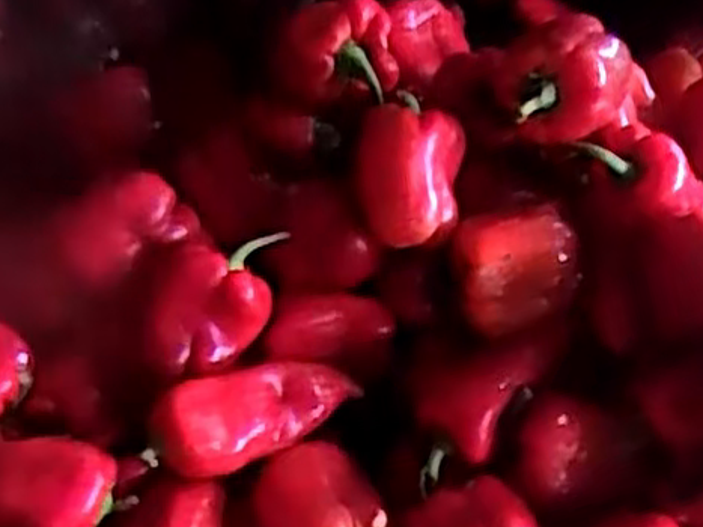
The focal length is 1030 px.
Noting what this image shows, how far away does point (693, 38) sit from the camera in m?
1.154

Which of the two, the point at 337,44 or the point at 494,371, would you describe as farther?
the point at 337,44

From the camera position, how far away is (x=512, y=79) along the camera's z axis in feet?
2.790

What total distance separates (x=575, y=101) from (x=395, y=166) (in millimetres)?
152

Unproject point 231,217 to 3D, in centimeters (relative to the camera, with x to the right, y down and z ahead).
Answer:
(-10.3, -3.9, 89.9)

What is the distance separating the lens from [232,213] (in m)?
0.900

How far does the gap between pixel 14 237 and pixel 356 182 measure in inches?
10.67

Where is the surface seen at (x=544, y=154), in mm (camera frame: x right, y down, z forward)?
(155, -88, 822)

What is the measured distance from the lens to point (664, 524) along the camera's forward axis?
2.297 ft

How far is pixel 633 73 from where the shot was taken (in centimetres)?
84.4

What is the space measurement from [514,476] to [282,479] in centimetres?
17.3

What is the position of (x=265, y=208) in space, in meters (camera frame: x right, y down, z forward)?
(-0.070, -0.045, 0.859)

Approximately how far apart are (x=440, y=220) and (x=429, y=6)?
31.2cm

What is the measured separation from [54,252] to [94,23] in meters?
0.310

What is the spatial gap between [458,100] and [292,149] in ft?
0.505

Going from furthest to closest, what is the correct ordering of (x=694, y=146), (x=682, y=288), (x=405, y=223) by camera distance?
(x=694, y=146)
(x=405, y=223)
(x=682, y=288)

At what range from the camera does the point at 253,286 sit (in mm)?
797

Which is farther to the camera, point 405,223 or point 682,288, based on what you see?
point 405,223

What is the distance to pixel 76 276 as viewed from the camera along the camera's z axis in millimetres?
817

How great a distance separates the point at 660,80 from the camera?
0.951 metres

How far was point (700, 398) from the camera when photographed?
71.3 cm

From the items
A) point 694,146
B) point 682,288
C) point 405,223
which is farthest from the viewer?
point 694,146
